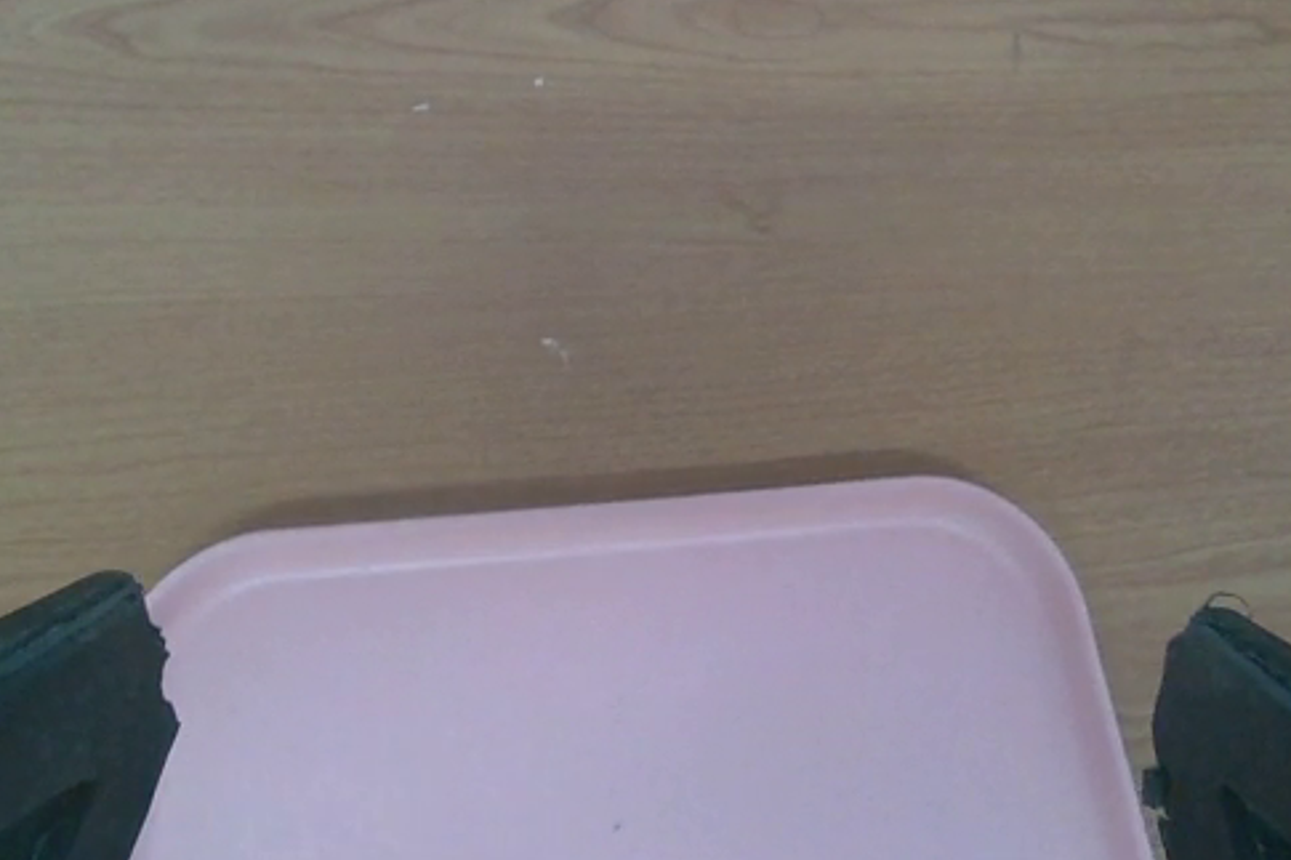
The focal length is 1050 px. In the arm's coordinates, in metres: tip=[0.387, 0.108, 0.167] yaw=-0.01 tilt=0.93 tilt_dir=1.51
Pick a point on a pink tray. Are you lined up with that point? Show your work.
Pink tray: pixel (818, 704)
Where the gripper would land if it went straight down: (621, 758)
Offset right in the image ≈ 0.045 m
Offset up in the image ≈ 0.012 m
Image right, in the arm's axes = (cos(yaw), sin(yaw)) = (cos(-0.01), sin(-0.01)) = (1.000, -0.010)
Image up, in the arm's axes = (-sin(yaw), cos(yaw)) = (0.010, 1.000)
Move = offset right * image right + offset up * image up = 0.045 * (1.000, -0.010) + 0.012 * (0.010, 1.000) = (0.045, 0.012) m
New position = tip + move = (0.387, 0.108) + (0.045, 0.012) = (0.432, 0.120) m
Distance to move = sqrt(0.045^2 + 0.012^2) = 0.047 m
Lined up (within 0.02 m)? 0.047 >= 0.02, so no
